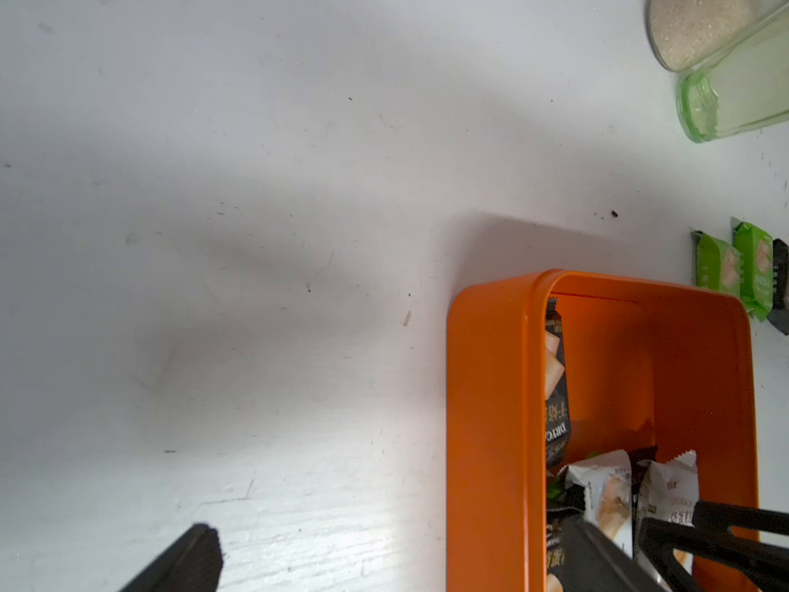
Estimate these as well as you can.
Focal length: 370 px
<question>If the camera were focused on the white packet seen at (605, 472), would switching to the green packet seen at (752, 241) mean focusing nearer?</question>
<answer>no</answer>
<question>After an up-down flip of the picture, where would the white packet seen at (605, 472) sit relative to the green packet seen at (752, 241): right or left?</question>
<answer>left</answer>
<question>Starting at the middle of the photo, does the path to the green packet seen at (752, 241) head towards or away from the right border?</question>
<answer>towards</answer>
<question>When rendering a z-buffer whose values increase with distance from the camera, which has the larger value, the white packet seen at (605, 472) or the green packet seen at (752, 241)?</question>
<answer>the green packet</answer>
